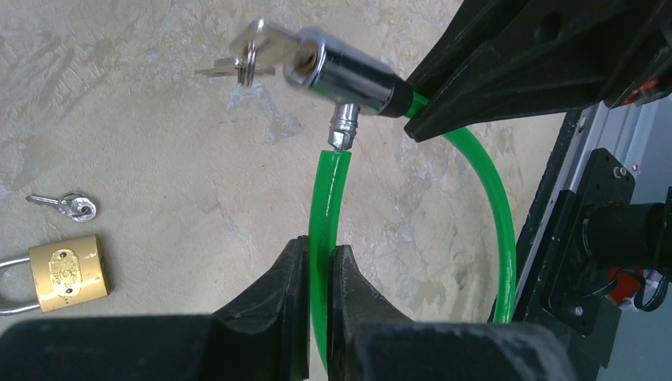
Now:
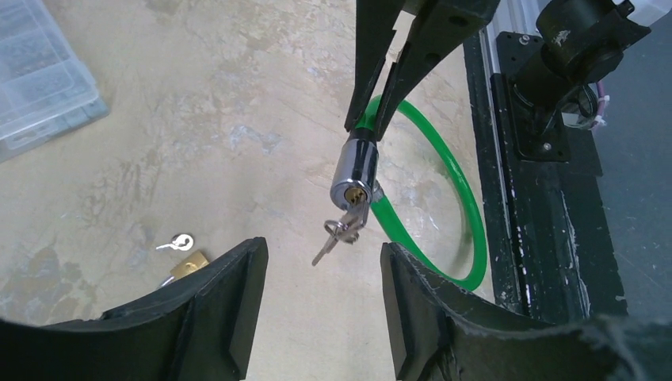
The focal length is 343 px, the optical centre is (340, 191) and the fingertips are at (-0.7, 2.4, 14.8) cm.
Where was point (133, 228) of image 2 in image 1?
[8, 146]
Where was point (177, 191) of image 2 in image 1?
[114, 126]
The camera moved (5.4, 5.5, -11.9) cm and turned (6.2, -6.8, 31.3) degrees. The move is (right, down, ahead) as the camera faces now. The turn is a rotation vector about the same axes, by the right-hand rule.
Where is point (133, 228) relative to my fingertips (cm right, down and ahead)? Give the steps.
Match in image 1: (8, 146)
Lens distortion: small
With the camera's turn undone = (8, 146) rotated by (-6.2, 6.8, -31.3) degrees = (104, 338)
Parallax in y = 338 - 228 = 110 px
Pixels from centre = 338 - 191 = 147 px
Depth = (focal length * move down - pixels from centre * move ahead) / parallax = (343 * 5.5 - 147 * (-11.9)) / 110 = (1886.5 - (-1749.3)) / 110 = 3635.8 / 110 = 33.1 cm
Right of the camera ~ -20.2 cm
Down from the camera ~ 3.6 cm
From the fingertips = (right, down, depth) - fingertips = (-20.2, 3.6, 33.1) - (-0.7, 2.4, 14.8) = (-19.5, 1.2, 18.3) cm
Is that point where the fingertips would close? no
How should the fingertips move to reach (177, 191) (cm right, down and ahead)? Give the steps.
Match in image 1: (114, 126)
Lens distortion: small
With the camera's turn undone = (114, 126) rotated by (-6.2, 6.8, -31.3) degrees = (175, 273)
Parallax in y = 273 - 191 = 82 px
Pixels from centre = 273 - 191 = 82 px
Depth = (focal length * move down - pixels from centre * move ahead) / parallax = (343 * 5.5 - 82 * (-11.9)) / 82 = (1886.5 - (-975.8)) / 82 = 2862.3 / 82 = 34.9 cm
Right of the camera = (x - centre x) * depth / focal length = (177 - 340) * 34.9 / 343 = -16.6 cm
Down from the camera = (y - centre y) * depth / focal length = (191 - 191) * 34.9 / 343 = 0.0 cm
From the fingertips = (right, down, depth) - fingertips = (-16.6, 0.0, 34.9) - (-0.7, 2.4, 14.8) = (-15.9, -2.4, 20.1) cm
Is that point where the fingertips would close? no
